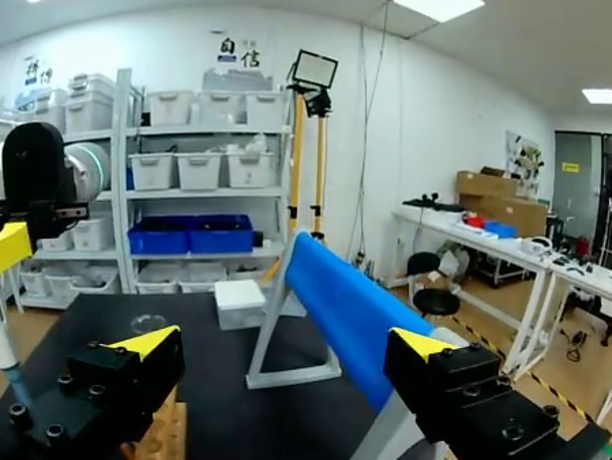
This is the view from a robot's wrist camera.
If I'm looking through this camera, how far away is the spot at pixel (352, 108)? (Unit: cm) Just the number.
250.2
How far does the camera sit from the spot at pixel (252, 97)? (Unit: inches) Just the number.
68.4
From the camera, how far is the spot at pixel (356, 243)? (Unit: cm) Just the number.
279.4
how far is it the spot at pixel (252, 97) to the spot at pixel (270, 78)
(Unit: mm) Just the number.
639
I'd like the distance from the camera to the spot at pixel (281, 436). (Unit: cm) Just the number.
32.7
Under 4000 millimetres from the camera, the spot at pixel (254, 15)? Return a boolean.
true
